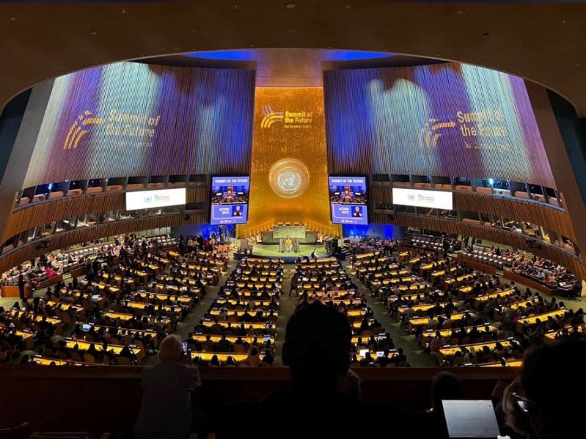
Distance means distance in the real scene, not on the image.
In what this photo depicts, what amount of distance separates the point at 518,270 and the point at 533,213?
20.1 ft

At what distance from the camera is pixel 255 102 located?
2842 cm

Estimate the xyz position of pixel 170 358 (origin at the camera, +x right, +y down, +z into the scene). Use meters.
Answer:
(-0.77, 0.87, 2.83)

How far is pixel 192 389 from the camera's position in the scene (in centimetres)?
267

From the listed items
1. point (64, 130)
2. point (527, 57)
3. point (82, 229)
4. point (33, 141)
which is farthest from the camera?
point (82, 229)

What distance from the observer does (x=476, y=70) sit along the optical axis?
17.0 m

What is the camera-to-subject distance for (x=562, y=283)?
19.6 m

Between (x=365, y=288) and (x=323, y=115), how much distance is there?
491 inches

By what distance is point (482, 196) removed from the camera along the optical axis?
19.9m

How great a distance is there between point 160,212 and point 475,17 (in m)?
21.7

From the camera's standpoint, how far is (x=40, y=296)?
19039mm

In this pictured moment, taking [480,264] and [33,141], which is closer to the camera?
[33,141]

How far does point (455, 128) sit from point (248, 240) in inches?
601

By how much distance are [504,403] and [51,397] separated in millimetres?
2945

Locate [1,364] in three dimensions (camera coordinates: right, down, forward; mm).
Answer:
(-2195, 1092, 3398)

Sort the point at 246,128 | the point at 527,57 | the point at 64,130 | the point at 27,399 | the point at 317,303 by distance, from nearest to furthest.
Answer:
the point at 317,303
the point at 27,399
the point at 527,57
the point at 64,130
the point at 246,128

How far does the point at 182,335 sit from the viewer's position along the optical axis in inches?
594

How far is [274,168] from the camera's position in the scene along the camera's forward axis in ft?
98.6

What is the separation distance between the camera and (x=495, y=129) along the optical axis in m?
17.0

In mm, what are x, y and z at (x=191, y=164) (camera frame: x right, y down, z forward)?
(-5414, -2939, 24160)

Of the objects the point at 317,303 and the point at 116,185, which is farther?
the point at 116,185

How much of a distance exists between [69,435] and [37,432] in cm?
30

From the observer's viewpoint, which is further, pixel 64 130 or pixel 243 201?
pixel 243 201
